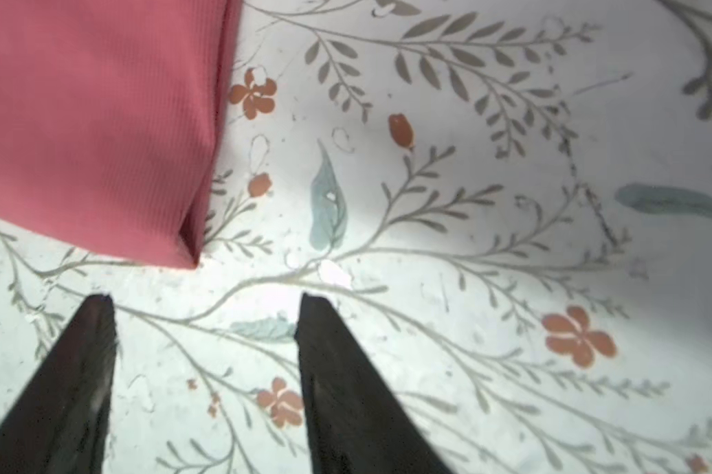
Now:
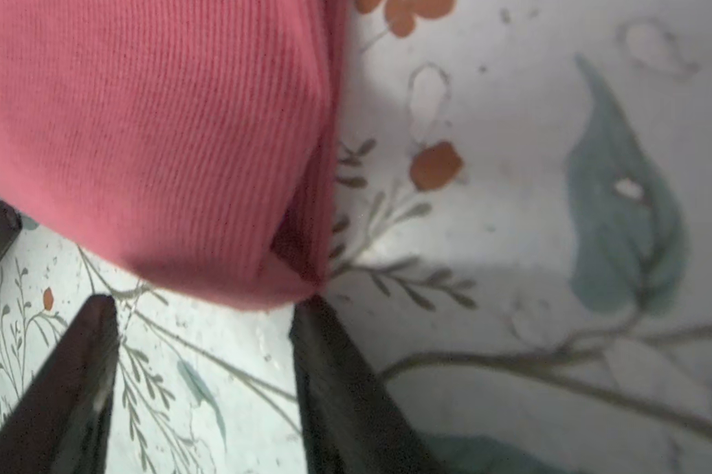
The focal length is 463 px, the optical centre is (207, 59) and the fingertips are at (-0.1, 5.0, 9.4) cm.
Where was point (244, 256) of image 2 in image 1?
[167, 235]
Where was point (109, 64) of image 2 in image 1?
[77, 115]
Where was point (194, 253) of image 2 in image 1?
[139, 234]
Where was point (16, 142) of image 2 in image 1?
out of view
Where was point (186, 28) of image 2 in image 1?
[133, 99]
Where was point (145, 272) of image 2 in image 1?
[98, 248]
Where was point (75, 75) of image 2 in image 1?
[50, 120]
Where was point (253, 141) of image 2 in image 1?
[173, 170]
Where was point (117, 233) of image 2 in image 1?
[83, 223]
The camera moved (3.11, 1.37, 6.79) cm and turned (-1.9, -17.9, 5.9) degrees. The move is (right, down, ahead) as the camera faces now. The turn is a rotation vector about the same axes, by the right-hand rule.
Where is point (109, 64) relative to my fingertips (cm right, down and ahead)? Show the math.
Same point in image 1: (77, 115)
Lens distortion: small
Corrected for the turn = (77, 115) rotated by (1.9, 17.9, -5.9) degrees = (230, 103)
Parallax in x = 230 − 109 = 121 px
Pixels from centre = 230 − 207 = 23 px
Depth = (focal length × move right − pixels from centre × move ahead) / parallax = (463 × 3.11 − 23 × 6.79) / 121 = (1439.93 − 156.17) / 121 = 1283.76 / 121 = 10.6 cm
Right of the camera = (x − centre x) × depth / focal length = (109 − 207) × 10.6 / 463 = -2.2 cm
Down from the camera = (y − centre y) × depth / focal length = (64 − 59) × 10.6 / 463 = 0.1 cm
Offset = (right, down, depth) − fingertips = (-2.2, 0.1, 10.6) − (-0.1, 5.0, 9.4) = (-2.1, -4.9, 1.2) cm
Between the fingers? no
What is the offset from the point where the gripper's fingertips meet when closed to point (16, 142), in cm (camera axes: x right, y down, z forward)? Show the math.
Same point in image 1: out of view, so can't triangulate
Depth by eye ≈ 12.5 cm
Right of the camera = (x − centre x) × depth / focal length = (16 − 207) × 12.5 / 463 = -5.2 cm
Down from the camera = (y − centre y) × depth / focal length = (142 − 59) × 12.5 / 463 = 2.2 cm
Offset = (right, down, depth) − fingertips = (-5.2, 2.2, 12.5) − (-0.1, 5.0, 9.4) = (-5.1, -2.8, 3.1) cm
Between the fingers? no
